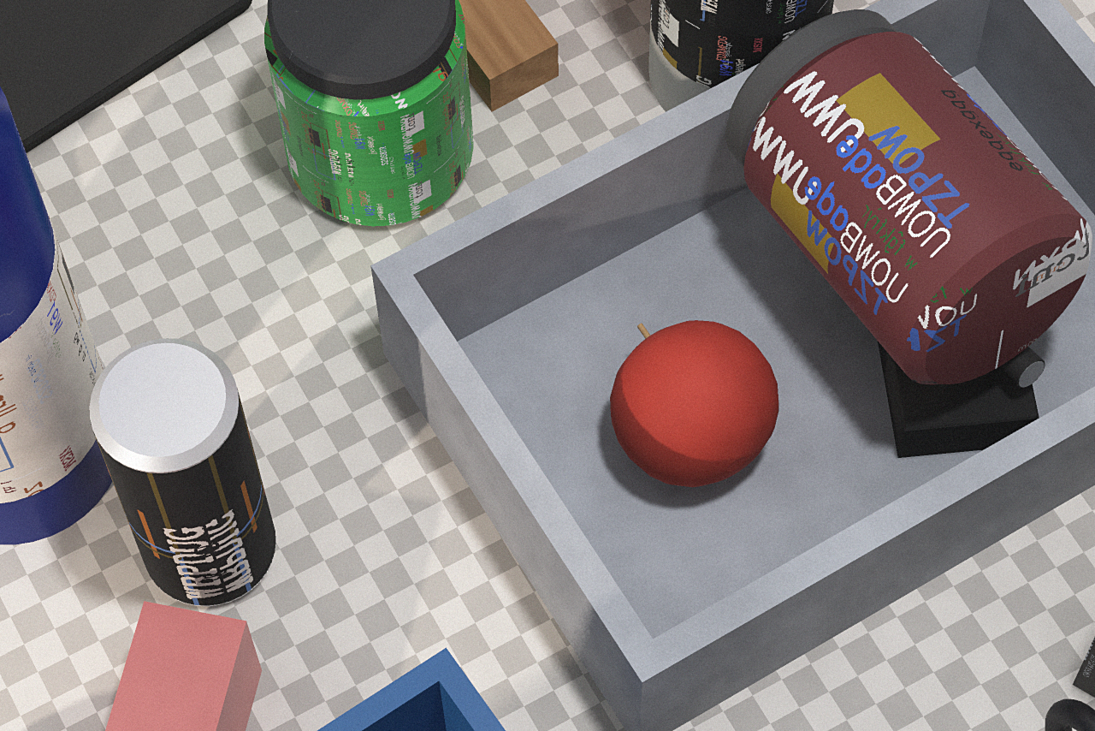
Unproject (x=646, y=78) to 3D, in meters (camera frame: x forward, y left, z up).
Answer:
(1.156, -0.043, 0.125)

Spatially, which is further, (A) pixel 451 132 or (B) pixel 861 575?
(A) pixel 451 132

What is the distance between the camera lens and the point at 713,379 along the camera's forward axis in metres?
1.01

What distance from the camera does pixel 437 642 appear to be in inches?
40.89

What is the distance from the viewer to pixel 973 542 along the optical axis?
3.399 ft

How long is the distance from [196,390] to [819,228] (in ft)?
0.80

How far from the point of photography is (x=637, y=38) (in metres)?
1.17

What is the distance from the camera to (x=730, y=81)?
1.07 m

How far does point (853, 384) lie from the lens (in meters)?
1.08

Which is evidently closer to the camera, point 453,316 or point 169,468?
point 169,468

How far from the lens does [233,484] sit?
3.168 feet

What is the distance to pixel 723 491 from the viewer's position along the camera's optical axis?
1.06 meters

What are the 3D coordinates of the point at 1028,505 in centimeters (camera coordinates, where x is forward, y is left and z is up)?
(103.7, -18.8, -5.5)

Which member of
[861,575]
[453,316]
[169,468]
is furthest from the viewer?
[453,316]

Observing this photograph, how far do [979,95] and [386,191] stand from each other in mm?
262

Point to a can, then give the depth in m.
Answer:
[185,470], 0.932 m

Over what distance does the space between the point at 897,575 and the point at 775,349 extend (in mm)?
122

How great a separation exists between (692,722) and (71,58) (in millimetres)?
400
